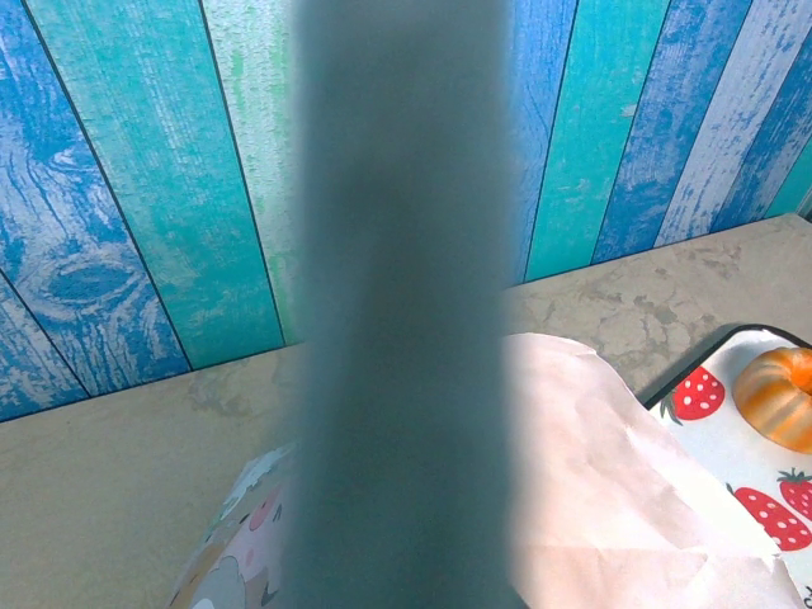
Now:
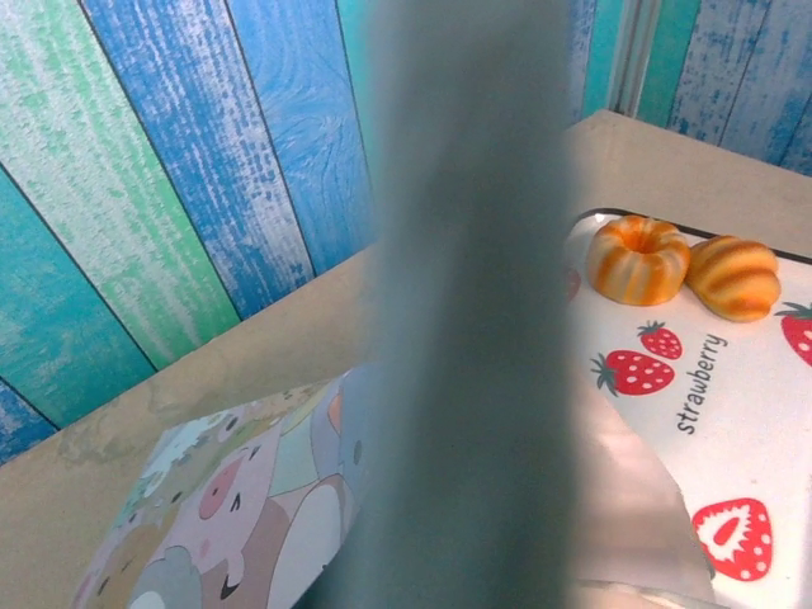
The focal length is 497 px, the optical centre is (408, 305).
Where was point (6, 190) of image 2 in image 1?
[229, 159]
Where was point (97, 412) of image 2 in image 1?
[227, 366]
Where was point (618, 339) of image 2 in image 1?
[754, 476]
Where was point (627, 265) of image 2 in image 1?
[789, 402]
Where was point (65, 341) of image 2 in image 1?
[224, 297]
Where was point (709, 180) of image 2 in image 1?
out of view
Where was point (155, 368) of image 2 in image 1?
[284, 342]
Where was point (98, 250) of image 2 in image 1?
[278, 227]
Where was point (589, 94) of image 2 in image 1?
[783, 194]
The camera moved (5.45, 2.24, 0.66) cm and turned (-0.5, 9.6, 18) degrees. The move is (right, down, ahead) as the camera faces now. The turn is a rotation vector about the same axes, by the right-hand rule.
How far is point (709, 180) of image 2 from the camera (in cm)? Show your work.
In image 1: out of view, so can't triangulate
Depth ≈ 58.8 cm
